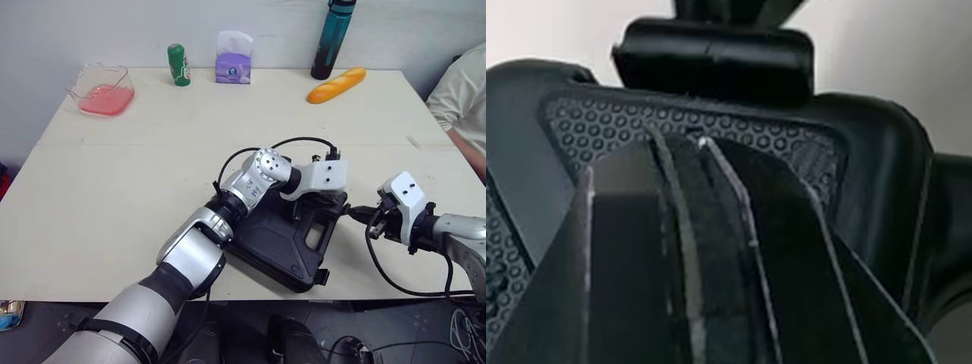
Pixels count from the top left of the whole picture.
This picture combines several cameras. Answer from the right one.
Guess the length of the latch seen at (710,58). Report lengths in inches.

1.1 inches

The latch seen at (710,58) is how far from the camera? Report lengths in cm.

10.8 centimeters

